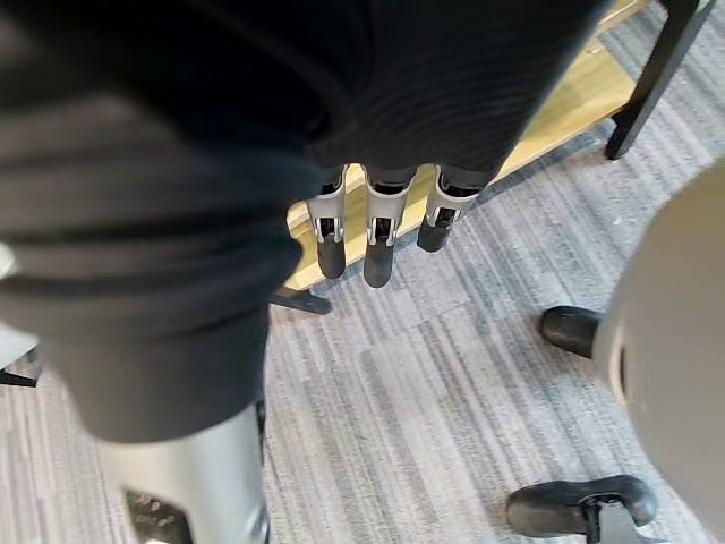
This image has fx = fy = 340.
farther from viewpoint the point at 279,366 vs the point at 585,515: point at 279,366
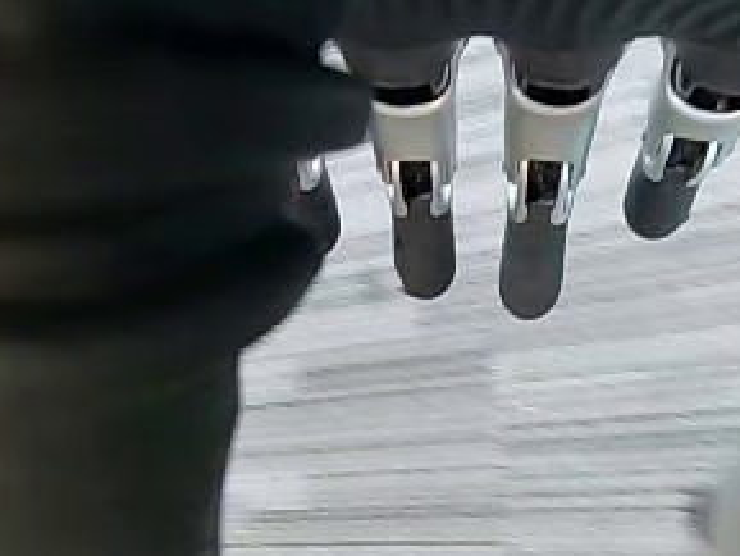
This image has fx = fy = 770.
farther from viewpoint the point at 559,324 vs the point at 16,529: point at 559,324
